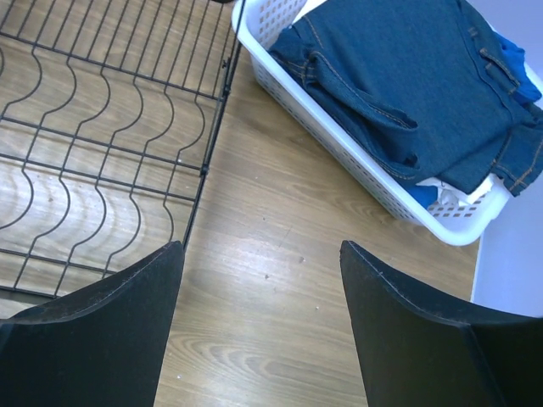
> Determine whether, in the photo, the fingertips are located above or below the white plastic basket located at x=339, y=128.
below
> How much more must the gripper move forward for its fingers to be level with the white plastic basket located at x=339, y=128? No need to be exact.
19 cm
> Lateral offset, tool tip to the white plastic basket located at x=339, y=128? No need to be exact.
right by 7 cm
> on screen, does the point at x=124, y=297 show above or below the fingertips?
below
